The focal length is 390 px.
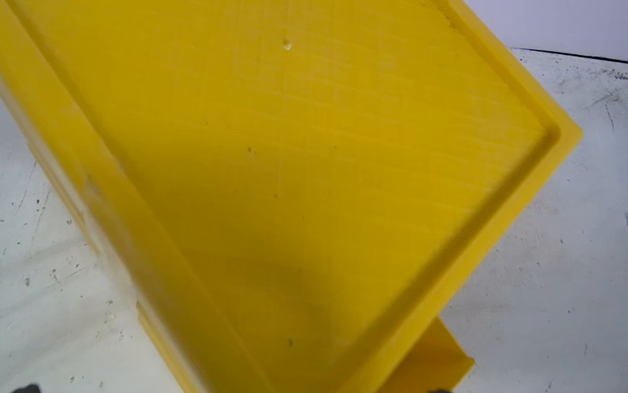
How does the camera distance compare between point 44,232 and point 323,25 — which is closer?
point 323,25

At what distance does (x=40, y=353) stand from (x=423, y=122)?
296 millimetres

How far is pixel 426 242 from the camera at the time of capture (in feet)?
0.489

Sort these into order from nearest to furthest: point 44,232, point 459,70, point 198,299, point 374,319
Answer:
point 198,299 < point 374,319 < point 459,70 < point 44,232

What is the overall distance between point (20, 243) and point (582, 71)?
2.393 feet

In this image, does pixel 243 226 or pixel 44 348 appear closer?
pixel 243 226

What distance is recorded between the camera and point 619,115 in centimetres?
63.3

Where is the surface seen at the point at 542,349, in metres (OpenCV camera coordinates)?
(0.220, 0.143, 0.447)

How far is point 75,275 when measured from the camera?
0.928ft

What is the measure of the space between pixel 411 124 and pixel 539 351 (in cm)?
37.5

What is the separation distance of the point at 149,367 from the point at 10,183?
7.24 inches

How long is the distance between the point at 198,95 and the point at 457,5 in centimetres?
13.0

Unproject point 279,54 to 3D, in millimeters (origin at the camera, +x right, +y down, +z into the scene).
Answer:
(-15, -51, 150)

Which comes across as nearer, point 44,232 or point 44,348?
point 44,348

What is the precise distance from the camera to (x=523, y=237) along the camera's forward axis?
48.8cm

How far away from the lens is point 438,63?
0.594 ft

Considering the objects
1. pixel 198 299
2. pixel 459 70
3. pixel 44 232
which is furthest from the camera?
pixel 44 232

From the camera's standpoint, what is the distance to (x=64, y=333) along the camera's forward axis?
0.268 meters

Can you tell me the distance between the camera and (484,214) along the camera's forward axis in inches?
6.46

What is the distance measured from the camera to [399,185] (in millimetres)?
153

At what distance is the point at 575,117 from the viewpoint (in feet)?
1.944

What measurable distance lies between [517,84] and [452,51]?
0.031 m

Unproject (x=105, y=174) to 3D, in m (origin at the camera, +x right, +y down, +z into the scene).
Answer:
(-0.063, -0.006, 0.107)
